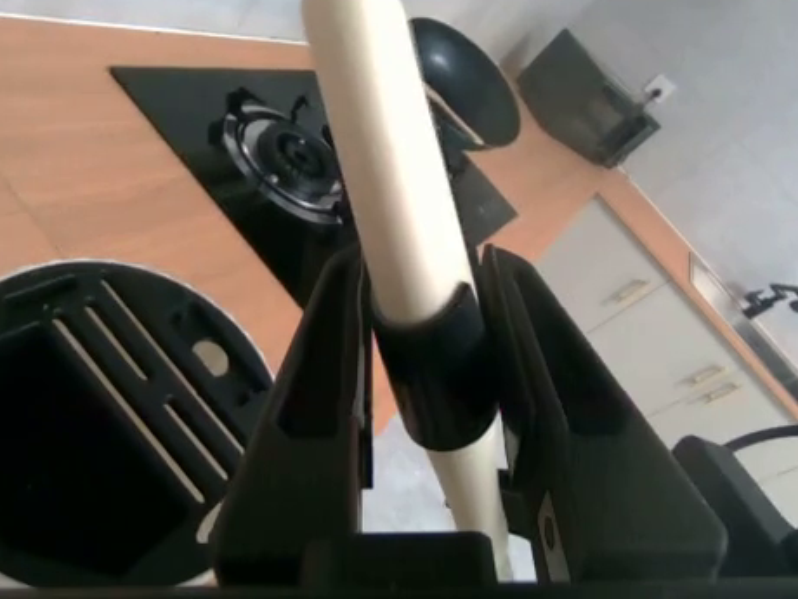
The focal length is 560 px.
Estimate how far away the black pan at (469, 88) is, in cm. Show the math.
Physical size ≈ 19.9 cm
Opposite edges: (452, 28), (486, 148)
Size in the image = √((486 - 452)² + (148 - 28)²) = 125 px
Depth = focal length · physical size / size in the image = 560 · 19.9 / 125 = 89.2 cm
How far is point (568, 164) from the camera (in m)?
1.395
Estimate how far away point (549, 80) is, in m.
1.421
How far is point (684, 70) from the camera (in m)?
1.505
